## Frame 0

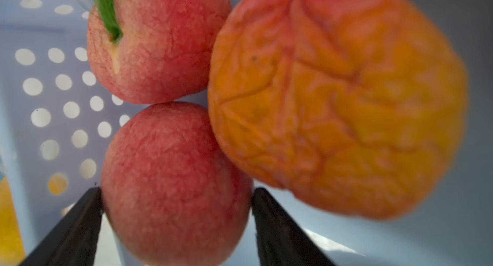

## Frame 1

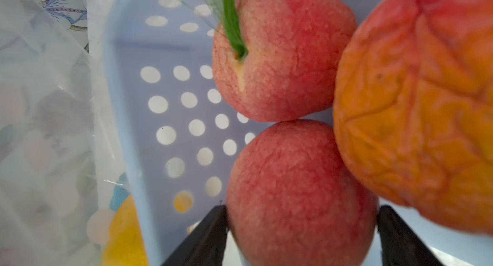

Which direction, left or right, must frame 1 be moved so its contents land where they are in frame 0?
left

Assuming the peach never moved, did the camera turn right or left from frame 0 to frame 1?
left

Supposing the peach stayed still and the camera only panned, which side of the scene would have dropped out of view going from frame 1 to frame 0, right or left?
left

